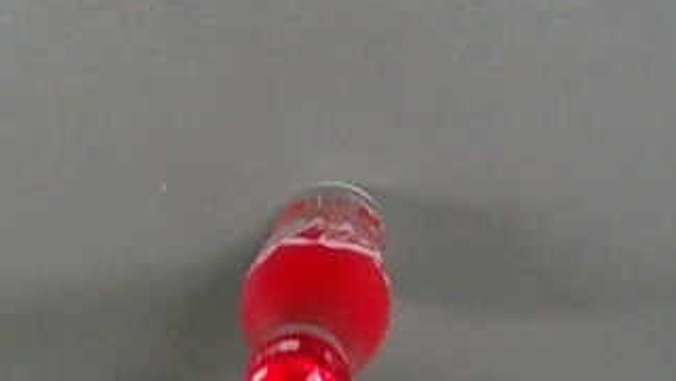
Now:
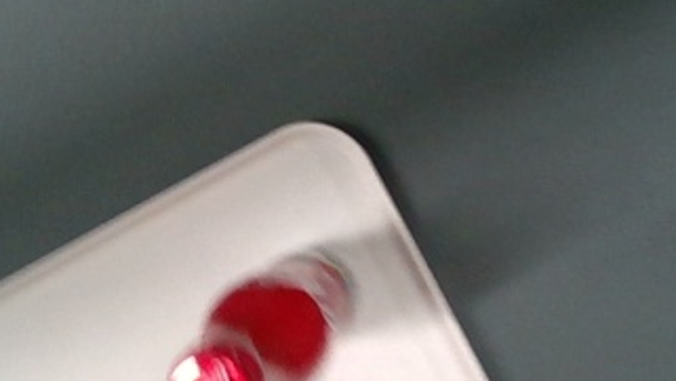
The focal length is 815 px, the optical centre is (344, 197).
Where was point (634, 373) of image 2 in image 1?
out of view
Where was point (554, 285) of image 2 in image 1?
out of view
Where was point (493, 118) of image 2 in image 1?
out of view
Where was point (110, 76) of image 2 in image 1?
out of view
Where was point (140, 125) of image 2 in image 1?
out of view
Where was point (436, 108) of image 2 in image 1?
out of view
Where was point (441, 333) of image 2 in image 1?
out of view
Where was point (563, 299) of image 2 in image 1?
out of view
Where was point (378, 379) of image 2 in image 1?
out of view
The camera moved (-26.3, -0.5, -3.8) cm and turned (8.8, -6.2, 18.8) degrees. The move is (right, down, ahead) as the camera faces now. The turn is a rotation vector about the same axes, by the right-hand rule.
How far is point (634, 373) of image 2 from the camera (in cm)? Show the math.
Match in image 1: out of view, so can't triangulate
Depth by eye ≈ 41.7 cm
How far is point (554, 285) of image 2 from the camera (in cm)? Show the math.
Match in image 1: out of view, so can't triangulate
Depth by eye ≈ 41.9 cm
